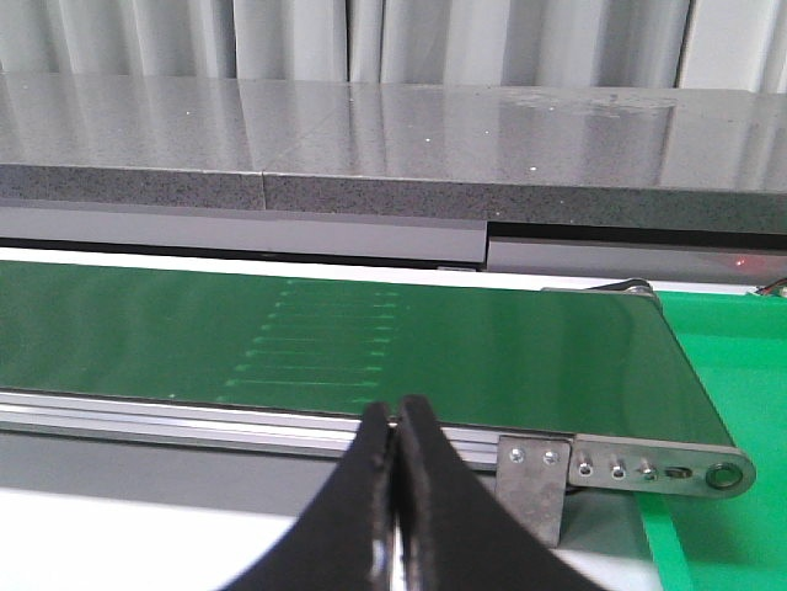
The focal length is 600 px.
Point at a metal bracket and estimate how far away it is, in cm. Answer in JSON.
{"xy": [531, 462], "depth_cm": 29.6}
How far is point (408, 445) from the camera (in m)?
0.093
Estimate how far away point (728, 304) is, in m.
0.494
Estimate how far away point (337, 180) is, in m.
0.591
